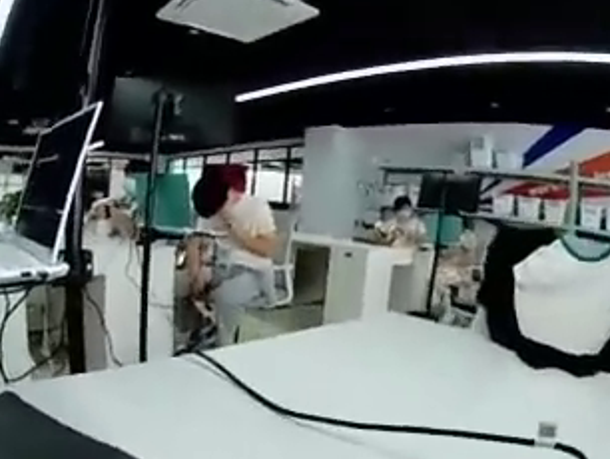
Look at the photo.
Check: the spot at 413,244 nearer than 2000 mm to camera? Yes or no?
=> no
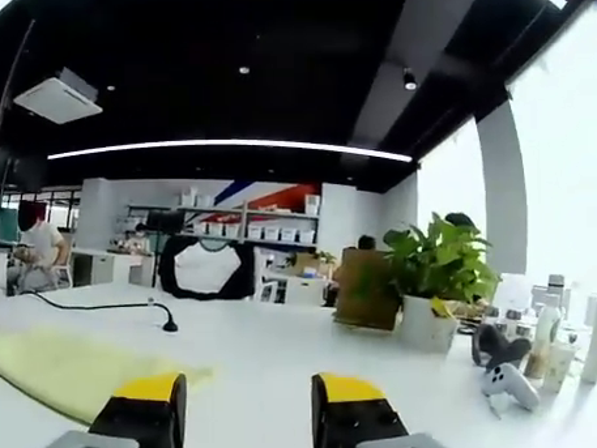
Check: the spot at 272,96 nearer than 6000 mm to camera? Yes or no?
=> yes
